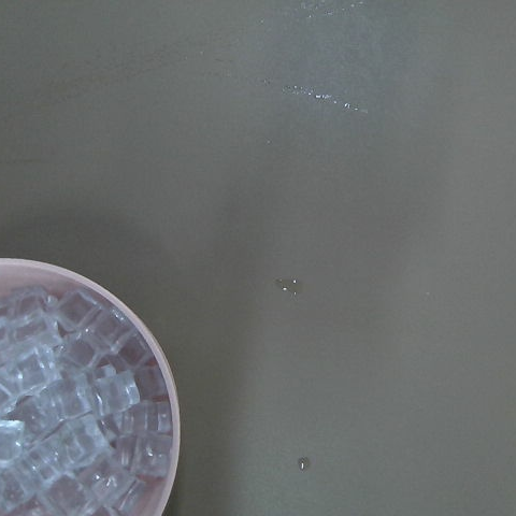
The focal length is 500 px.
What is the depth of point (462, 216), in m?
0.401
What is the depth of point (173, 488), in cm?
36.6
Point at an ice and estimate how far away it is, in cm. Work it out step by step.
Pixel: (149, 381)
Edges: (145, 366), (154, 396)
Size in pixels = sqrt((154 - 145)**2 + (396 - 366)**2) = 31 px
Real size ~ 2.0 cm
Depth = focal length * real size / size in pixels = 500 * 2.0 / 31 = 32.3 cm
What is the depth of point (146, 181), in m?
0.385
